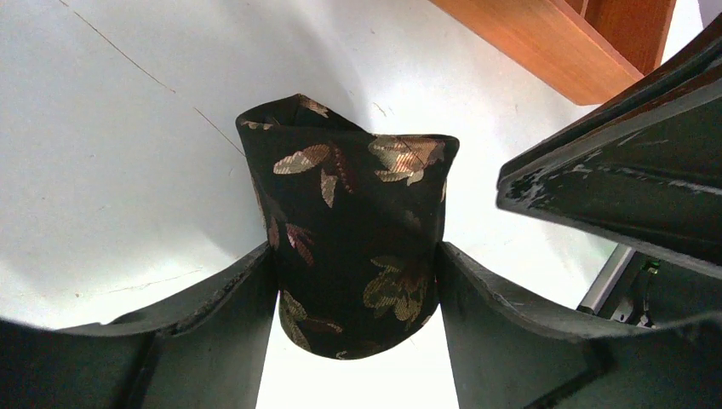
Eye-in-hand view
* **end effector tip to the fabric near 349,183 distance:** 4.9 cm
